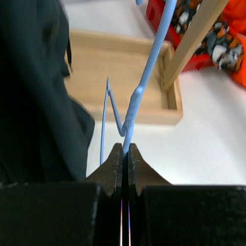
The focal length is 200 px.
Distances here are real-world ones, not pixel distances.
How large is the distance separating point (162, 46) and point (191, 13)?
0.107m

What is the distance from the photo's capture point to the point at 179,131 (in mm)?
496

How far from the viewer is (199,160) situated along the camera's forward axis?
1.550 feet

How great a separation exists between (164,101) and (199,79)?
14.9cm

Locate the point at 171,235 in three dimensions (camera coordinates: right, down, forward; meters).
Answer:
(0.007, 0.016, 0.028)

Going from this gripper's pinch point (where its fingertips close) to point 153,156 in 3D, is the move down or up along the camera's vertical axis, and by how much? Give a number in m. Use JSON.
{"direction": "down", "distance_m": 0.059}

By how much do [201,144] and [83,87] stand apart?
1.079 ft

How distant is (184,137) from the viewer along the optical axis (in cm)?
49.0

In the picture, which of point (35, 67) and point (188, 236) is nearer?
point (188, 236)

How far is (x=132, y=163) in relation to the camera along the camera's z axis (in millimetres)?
101

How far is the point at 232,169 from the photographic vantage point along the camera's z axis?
476 mm

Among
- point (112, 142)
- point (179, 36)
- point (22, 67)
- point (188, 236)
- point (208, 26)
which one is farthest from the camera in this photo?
point (179, 36)

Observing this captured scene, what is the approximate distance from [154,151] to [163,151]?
2.0 centimetres

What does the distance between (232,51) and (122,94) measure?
312 millimetres

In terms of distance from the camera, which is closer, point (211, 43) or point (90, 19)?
point (211, 43)

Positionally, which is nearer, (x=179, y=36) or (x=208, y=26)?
(x=208, y=26)

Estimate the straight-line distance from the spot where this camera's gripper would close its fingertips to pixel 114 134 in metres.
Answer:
0.319

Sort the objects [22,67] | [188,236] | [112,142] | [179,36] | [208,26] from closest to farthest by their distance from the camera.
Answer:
[188,236] → [22,67] → [208,26] → [112,142] → [179,36]

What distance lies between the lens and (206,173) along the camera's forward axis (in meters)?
0.462

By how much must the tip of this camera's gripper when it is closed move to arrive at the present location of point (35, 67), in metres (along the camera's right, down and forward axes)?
(-0.061, -0.057, -0.010)

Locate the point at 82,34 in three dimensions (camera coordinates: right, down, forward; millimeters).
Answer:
(-107, -232, 520)

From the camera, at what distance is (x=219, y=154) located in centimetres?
48.7

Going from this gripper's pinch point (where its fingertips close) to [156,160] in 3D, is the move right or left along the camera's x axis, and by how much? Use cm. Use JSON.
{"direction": "right", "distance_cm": 7.6}

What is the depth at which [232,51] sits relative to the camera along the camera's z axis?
511 mm

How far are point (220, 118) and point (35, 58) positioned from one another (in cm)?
51.3

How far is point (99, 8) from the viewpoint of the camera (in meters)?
0.632

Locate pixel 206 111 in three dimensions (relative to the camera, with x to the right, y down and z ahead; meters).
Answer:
(0.227, -0.033, 0.536)
